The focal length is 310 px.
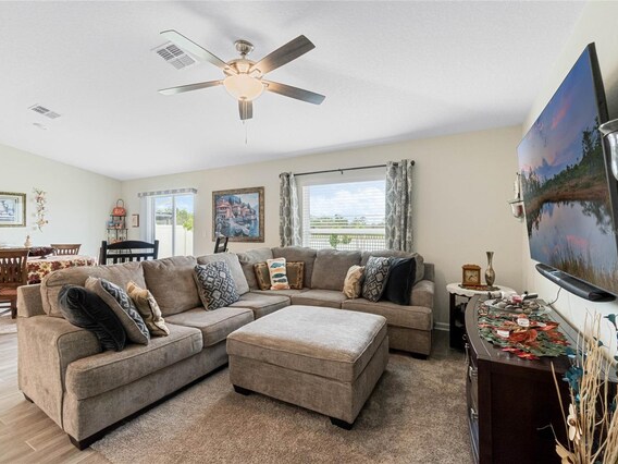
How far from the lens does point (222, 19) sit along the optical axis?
6.97 feet

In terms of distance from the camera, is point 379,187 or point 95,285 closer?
point 95,285

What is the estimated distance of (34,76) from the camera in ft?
10.1

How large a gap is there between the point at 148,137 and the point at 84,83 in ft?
4.38

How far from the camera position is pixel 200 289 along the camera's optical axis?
9.75 ft

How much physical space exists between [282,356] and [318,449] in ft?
1.80

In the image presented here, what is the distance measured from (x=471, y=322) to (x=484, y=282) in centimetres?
211

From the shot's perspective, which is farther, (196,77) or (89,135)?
(89,135)

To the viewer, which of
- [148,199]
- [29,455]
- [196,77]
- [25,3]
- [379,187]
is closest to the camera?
[29,455]

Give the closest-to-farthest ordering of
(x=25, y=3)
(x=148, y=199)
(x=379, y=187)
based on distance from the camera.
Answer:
(x=25, y=3)
(x=379, y=187)
(x=148, y=199)

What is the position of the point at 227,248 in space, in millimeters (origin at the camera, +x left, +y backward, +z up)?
(1486, -5513, -308)

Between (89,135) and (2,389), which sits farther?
(89,135)

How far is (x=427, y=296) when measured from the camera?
3090 mm

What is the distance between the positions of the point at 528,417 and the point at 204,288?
255 cm

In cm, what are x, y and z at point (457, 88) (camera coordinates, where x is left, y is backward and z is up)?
(-132, -279, 127)

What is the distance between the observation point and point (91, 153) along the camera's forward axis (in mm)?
5319

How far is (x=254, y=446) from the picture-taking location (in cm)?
173

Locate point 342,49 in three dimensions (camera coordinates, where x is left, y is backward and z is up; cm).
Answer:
(-25, -236, 140)

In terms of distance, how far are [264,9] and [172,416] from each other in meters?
2.76

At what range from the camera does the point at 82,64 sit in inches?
112

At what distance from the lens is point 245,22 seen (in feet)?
7.03

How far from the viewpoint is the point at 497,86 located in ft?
8.91

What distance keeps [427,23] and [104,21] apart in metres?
2.35
